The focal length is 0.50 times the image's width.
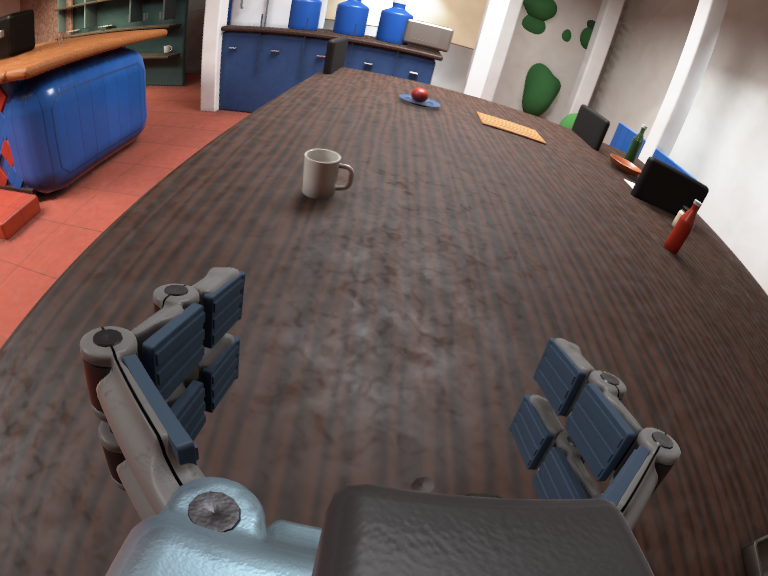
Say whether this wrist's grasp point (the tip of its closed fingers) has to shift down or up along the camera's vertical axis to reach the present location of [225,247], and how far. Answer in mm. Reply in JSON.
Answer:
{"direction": "up", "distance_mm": 103}

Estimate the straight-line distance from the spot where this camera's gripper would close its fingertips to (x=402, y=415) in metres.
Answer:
0.360

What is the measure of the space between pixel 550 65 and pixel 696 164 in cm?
272.4

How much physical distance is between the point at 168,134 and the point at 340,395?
3333mm

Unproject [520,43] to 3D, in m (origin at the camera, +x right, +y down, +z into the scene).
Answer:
(1.847, -3.308, 4.204)

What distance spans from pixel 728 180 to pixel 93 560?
3820 mm

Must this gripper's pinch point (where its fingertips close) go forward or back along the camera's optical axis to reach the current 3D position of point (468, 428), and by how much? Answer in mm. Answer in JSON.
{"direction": "forward", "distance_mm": 333}

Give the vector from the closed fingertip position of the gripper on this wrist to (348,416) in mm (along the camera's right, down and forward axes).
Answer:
(-47, 134, 316)

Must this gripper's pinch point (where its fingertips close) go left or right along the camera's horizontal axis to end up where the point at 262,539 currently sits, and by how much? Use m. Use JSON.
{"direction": "left", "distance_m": 0.019}

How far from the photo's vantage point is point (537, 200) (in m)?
1.127

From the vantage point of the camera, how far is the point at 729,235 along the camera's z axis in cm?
210.9

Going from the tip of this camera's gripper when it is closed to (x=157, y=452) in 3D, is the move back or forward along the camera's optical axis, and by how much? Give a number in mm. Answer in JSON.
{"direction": "back", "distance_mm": 93}

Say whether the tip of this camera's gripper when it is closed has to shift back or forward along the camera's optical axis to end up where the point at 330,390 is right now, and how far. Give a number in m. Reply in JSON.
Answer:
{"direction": "forward", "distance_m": 0.340}

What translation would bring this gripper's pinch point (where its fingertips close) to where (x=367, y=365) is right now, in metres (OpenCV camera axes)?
(-0.026, 0.081, 0.383)

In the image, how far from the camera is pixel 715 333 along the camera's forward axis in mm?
798

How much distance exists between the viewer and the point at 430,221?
0.870 m

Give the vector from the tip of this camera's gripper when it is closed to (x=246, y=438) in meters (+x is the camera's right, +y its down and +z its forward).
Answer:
(-0.165, 0.150, 0.262)

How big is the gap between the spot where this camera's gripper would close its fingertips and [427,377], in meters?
0.404

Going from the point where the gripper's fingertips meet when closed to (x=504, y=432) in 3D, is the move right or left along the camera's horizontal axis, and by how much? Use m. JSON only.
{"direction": "right", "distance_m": 0.164}

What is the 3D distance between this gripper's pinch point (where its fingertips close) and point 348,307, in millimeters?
466
